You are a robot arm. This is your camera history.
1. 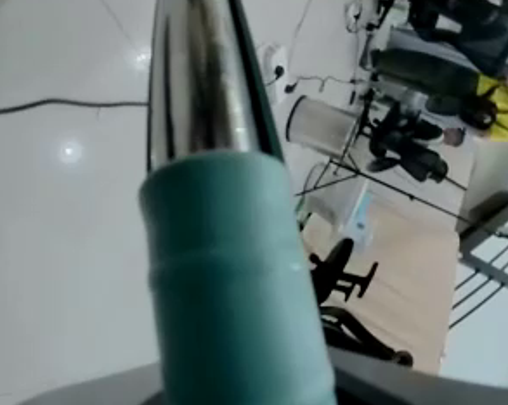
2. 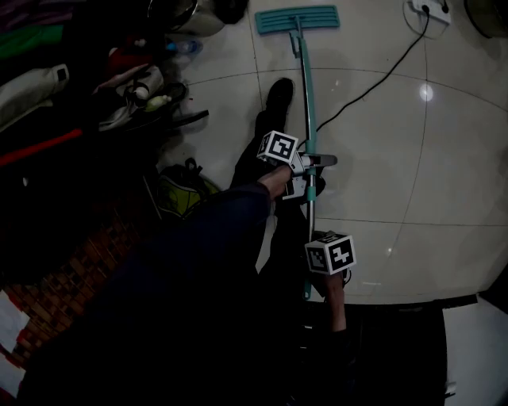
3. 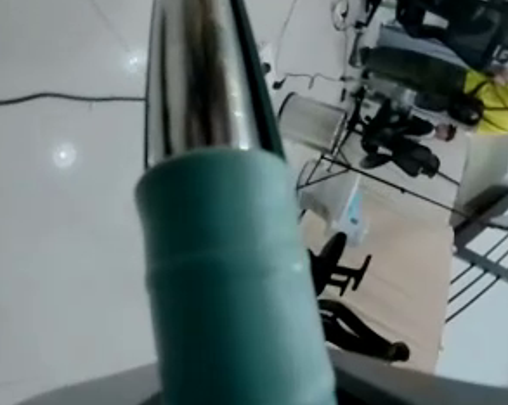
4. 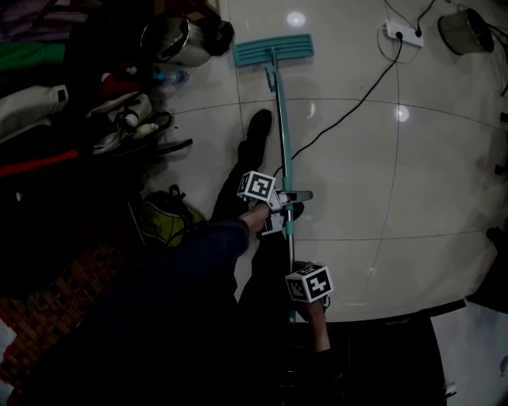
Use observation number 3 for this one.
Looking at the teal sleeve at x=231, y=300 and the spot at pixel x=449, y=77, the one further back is the spot at pixel x=449, y=77.
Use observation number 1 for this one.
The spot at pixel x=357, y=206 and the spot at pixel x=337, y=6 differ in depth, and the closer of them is the spot at pixel x=337, y=6.
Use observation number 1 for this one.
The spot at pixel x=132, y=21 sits 0.4 meters from the camera.
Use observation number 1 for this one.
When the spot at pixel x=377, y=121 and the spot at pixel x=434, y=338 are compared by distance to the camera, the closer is the spot at pixel x=434, y=338.
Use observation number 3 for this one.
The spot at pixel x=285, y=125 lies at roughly 1.2 meters from the camera.
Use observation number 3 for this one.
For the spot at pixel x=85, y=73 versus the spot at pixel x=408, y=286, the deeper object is the spot at pixel x=408, y=286.
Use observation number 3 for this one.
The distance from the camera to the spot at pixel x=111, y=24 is 0.4 meters.
